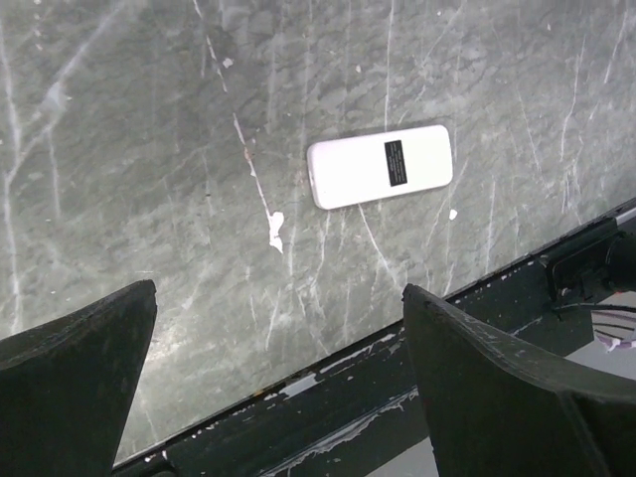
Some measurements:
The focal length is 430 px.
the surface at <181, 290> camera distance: 32.2 cm.
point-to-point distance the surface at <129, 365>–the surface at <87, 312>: 2.6 cm.
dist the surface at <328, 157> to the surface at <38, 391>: 28.4 cm.
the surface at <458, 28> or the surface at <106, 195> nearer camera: The surface at <106, 195>.
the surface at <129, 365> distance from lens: 12.4 cm.
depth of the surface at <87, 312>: 10.6 cm.
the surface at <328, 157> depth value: 34.0 cm.
